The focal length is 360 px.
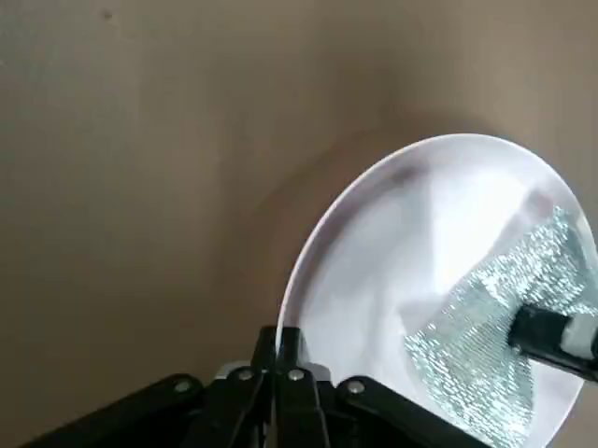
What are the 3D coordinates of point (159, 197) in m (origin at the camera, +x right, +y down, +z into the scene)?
(-0.056, -0.013, 0.143)

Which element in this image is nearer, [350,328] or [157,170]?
[157,170]

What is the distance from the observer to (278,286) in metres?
0.162

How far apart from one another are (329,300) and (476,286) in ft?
0.296

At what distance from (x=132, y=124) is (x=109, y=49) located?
0.092ft

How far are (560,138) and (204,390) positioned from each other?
224 millimetres

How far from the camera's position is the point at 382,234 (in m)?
0.173

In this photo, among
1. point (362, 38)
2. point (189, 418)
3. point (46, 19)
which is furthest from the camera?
point (362, 38)

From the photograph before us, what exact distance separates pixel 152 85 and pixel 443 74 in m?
0.134

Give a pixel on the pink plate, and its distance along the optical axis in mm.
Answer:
[374, 253], 173 mm

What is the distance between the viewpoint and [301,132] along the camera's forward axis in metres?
0.158

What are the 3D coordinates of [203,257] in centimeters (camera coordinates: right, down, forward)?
(-4.0, 1.2, 15.0)

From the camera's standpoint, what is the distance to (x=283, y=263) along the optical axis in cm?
16.2

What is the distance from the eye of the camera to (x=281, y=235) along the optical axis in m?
0.160

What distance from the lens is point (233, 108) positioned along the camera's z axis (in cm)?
14.8

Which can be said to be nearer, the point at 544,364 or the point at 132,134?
the point at 132,134

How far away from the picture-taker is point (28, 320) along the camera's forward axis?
133mm

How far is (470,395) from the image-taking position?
0.201 meters
